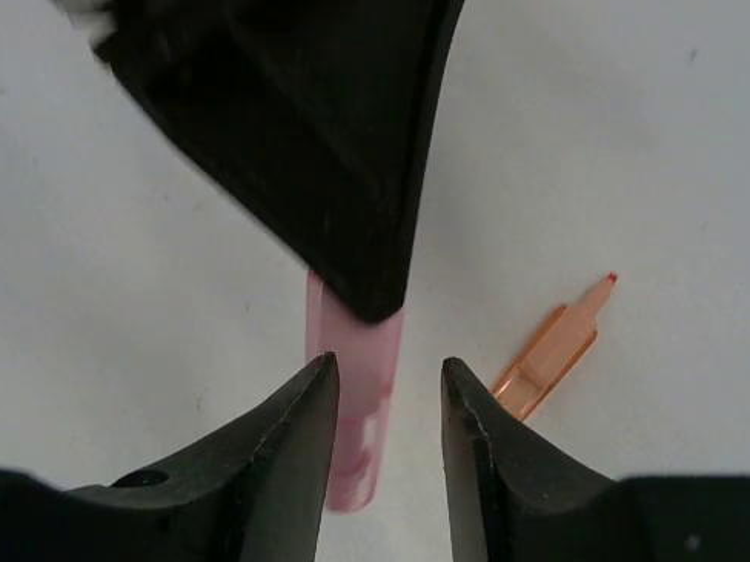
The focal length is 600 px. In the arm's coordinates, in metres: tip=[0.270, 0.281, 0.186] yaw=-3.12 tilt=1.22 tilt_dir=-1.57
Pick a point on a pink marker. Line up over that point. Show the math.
Pink marker: pixel (368, 349)
Where the gripper would land: (379, 441)
Gap right in the picture: about -0.006 m
Gap up in the picture: about 0.006 m
Picture right, in the arm's axes = (cos(yaw), sin(yaw)) = (cos(-3.12), sin(-3.12)) = (-1.000, -0.022)
Picture up, in the arm's axes = (-sin(yaw), cos(yaw)) = (0.022, -1.000)
Move = gap right * picture right + gap up * picture up = -0.006 * (-1.000, -0.022) + 0.006 * (0.022, -1.000) = (0.006, -0.006) m
Goal = tip + move = (0.270, 0.281) + (0.006, -0.006) = (0.276, 0.275) m
Distance to move = sqrt(0.006^2 + (-0.006)^2) = 0.008 m
Lined up before moving (within 0.02 m)? 0.008 < 0.02, so yes
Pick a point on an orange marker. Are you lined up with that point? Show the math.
Orange marker: pixel (561, 340)
Where the gripper would land: (379, 441)
Gap right in the picture: about 0.093 m
Gap up in the picture: about 0.052 m
Picture right, in the arm's axes = (cos(yaw), sin(yaw)) = (cos(-3.12), sin(-3.12)) = (-1.000, -0.022)
Picture up, in the arm's axes = (-sin(yaw), cos(yaw)) = (0.022, -1.000)
Move = gap right * picture right + gap up * picture up = 0.093 * (-1.000, -0.022) + 0.052 * (0.022, -1.000) = (-0.092, -0.054) m
Goal = tip + move = (0.270, 0.281) + (-0.092, -0.054) = (0.178, 0.227) m
Distance to move = sqrt((-0.092)^2 + (-0.054)^2) = 0.107 m
Lined up (within 0.02 m)? 0.107 >= 0.02, so no
